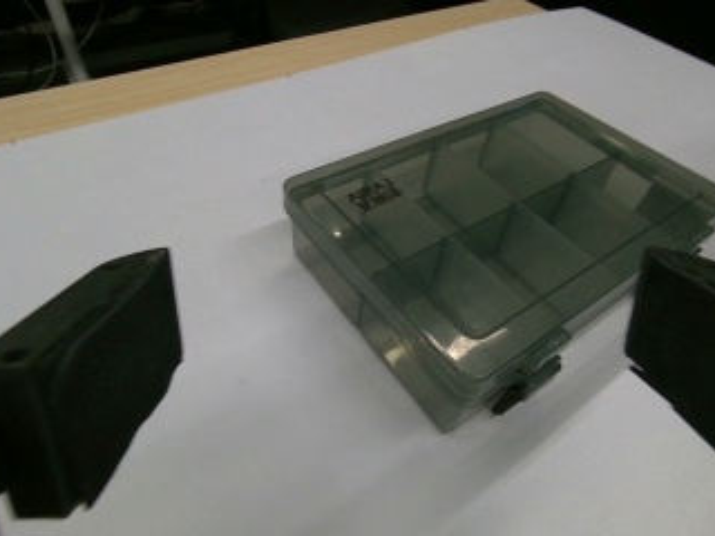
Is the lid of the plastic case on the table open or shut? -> The lid of the plastic case is shut.
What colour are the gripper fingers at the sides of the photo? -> Black.
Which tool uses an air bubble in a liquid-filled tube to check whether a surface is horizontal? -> A spirit level.
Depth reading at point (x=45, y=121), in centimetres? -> 36.4 centimeters.
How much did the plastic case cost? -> Can't tell from the photo.
